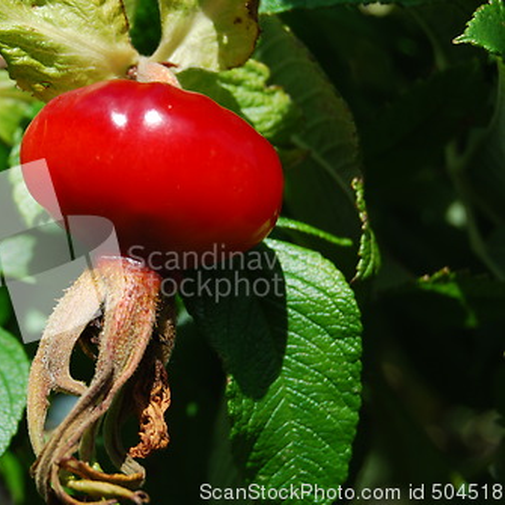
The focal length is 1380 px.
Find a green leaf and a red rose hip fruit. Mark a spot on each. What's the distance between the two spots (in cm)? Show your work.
Green leaf: pixel (315, 143), depth ≈ 16.4 cm
Red rose hip fruit: pixel (157, 168), depth ≈ 13.0 cm
Offset in the image plane ≈ 2.0 cm
Depth offset = 16.4 - 13.0 = 3.4 cm
Distance = sqrt(offset in the image plane^2 + depth offset^2) = sqrt(2.0^2 + 3.4^2) = 3.9 cm
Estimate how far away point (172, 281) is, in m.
0.138
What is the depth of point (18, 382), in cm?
15.9
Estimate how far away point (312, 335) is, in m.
0.145
